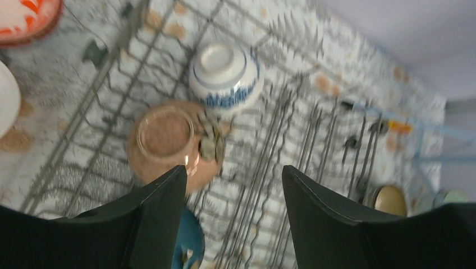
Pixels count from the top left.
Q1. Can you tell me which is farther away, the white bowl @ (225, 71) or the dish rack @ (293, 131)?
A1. The dish rack.

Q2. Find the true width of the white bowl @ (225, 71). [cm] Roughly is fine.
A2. I'd estimate 10 cm.

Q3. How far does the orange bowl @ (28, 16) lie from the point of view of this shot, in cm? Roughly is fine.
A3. Estimated at 28 cm.

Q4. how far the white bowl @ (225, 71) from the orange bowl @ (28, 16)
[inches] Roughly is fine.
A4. Just about 9 in.

